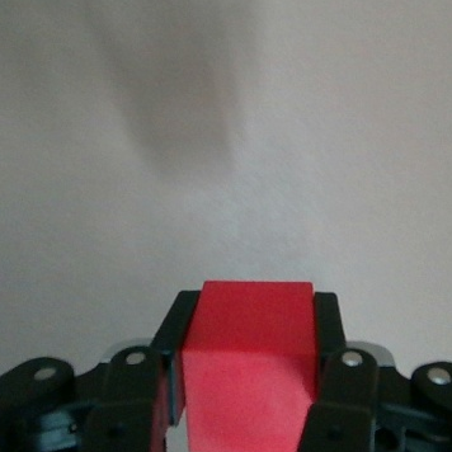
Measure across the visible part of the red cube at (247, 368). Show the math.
True size ≈ 3.3 cm
Edges: (183, 368), (315, 368)
Apparent size = 315 - 183 = 132 px
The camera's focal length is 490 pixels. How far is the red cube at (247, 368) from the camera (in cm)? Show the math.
Distance = focal length · true size / apparent size = 490 · 3.3 / 132 = 12.2 cm
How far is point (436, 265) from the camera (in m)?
0.281
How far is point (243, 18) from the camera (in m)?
0.212
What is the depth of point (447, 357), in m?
0.298
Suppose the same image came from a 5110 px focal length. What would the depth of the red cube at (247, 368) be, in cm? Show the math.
Distance = focal length · true size / apparent size = 5110 · 3.3 / 132 = 127.8 cm
